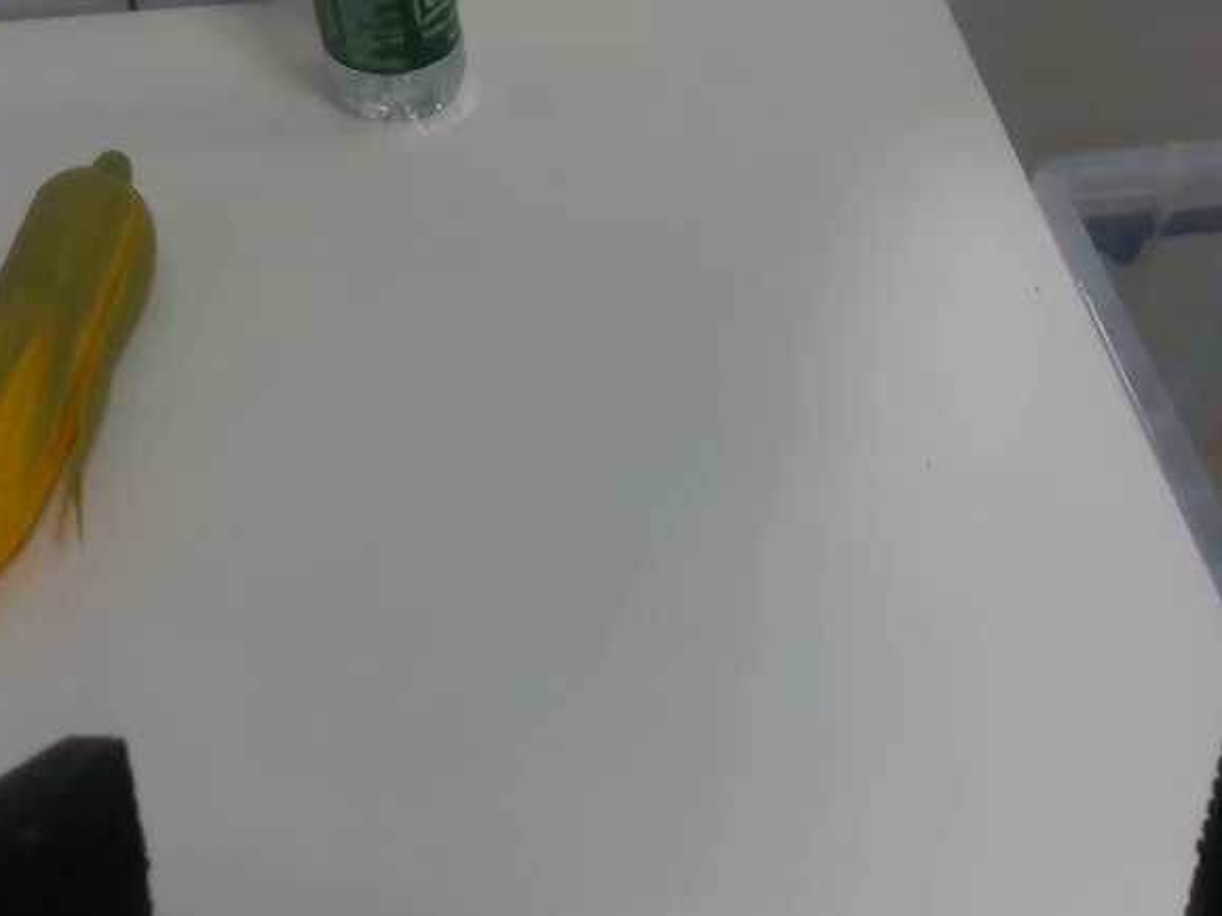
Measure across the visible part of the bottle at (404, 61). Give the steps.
Actual span ~ 5.7 cm
Opposite edges: (330, 61), (465, 61)
Apparent span = 465 - 330 = 135 px
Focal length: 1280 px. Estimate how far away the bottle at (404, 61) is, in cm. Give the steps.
Depth = focal length * actual span / apparent span = 1280 * 5.7 / 135 = 54.0 cm
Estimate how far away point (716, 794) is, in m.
0.390
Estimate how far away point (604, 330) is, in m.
0.504
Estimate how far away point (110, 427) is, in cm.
46.9
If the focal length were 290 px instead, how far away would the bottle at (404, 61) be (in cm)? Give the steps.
Depth = focal length * actual span / apparent span = 290 * 5.7 / 135 = 12.2 cm
